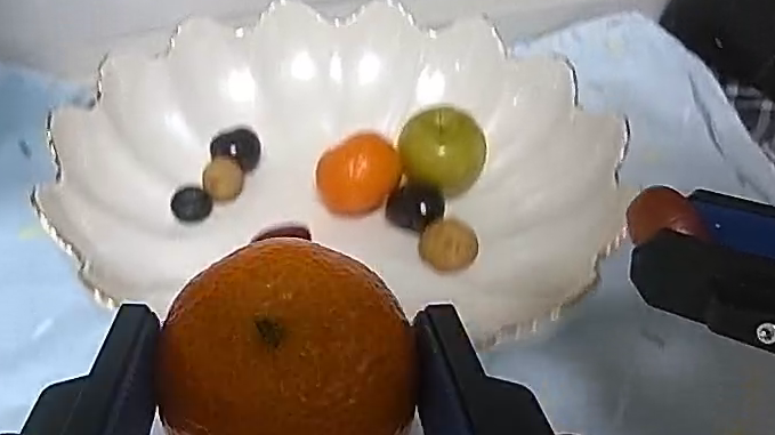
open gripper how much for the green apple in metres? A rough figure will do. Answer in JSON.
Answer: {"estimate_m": 0.05}
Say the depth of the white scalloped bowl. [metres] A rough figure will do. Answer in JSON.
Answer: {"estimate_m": 0.43}
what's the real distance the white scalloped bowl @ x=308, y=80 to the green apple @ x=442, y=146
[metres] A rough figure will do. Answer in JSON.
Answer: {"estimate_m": 0.11}
